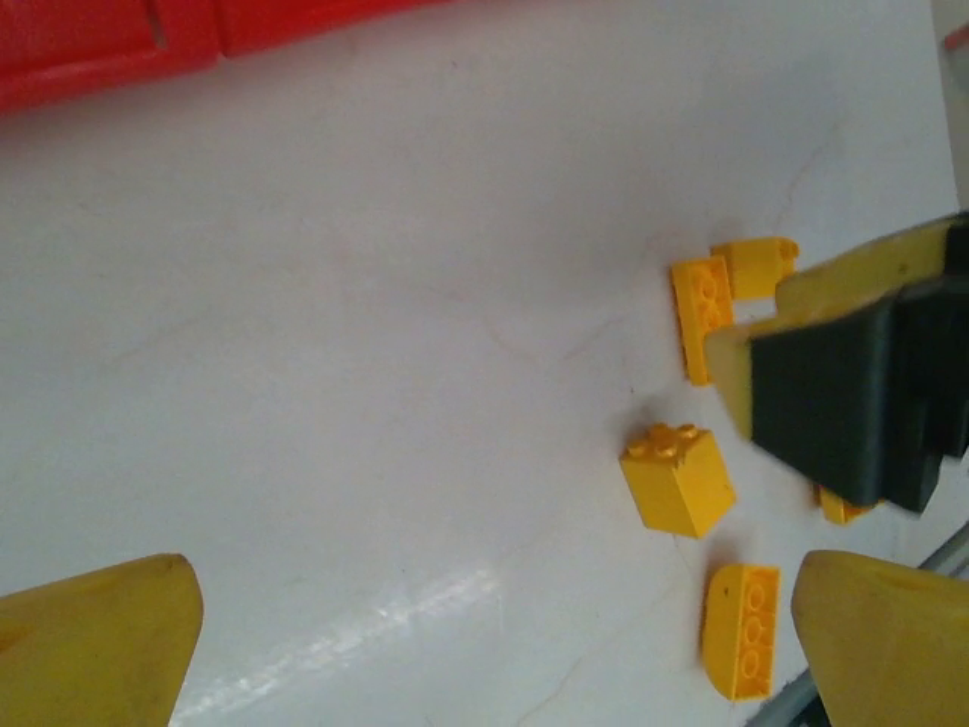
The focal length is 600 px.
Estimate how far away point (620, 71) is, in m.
0.294
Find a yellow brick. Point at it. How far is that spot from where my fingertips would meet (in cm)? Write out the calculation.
Where the fingertips would meet: pixel (495, 584), depth ≈ 9.4 cm
Yellow brick: pixel (759, 264), depth ≈ 31.2 cm
Ahead = object depth − fingertip depth = 31.2 − 9.4 = 21.8 cm
Right of the fingertips ≈ 14.3 cm
Down from the fingertips ≈ -8.7 cm
Total distance = √(ahead² + right² + down²) = √(21.8² + 14.3² + (-8.7)²) = 27.5 cm
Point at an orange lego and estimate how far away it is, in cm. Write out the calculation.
Position in the image: (674, 468)
Opposite edges: (657, 426), (701, 536)
Apparent size = √((701 − 657)² + (536 − 426)²) = 118 px
Actual size ≈ 5.2 cm
Depth = focal length × actual size / apparent size = 600 × 5.2 / 118 = 26.4 cm
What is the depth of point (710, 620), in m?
0.300
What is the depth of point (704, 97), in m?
0.330
